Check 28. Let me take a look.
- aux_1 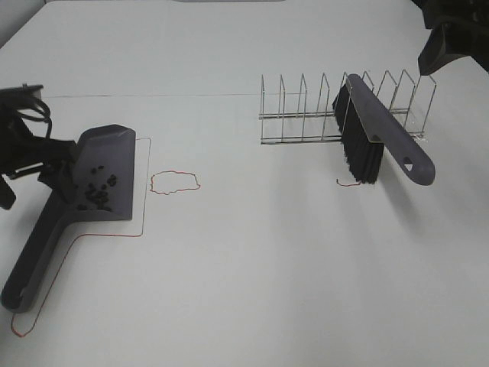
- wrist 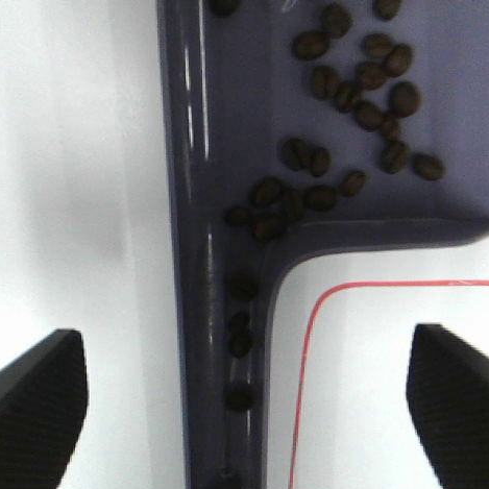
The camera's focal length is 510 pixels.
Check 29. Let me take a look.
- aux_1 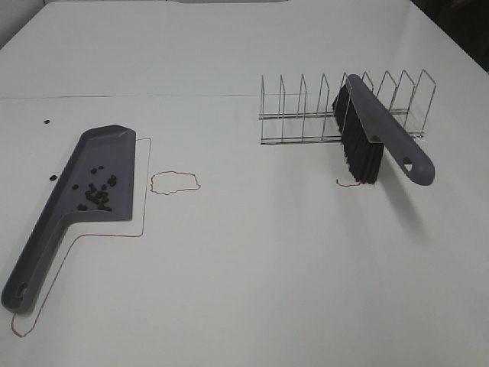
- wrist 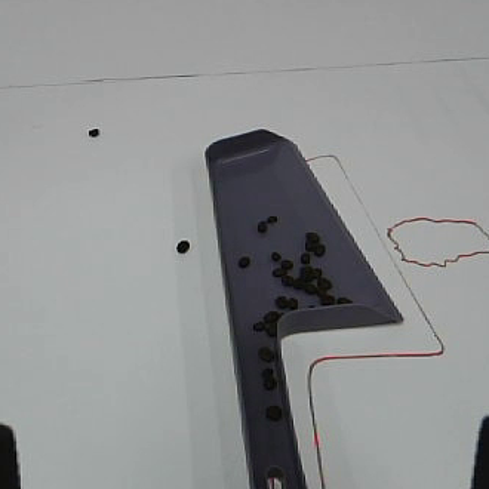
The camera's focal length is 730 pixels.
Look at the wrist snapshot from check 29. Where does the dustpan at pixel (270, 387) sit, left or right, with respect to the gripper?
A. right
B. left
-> A
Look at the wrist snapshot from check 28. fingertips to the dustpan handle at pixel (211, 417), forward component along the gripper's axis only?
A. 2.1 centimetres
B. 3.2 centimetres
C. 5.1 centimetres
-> C
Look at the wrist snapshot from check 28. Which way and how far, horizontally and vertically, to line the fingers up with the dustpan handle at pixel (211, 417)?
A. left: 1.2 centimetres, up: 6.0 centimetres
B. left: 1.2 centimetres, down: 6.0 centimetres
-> B
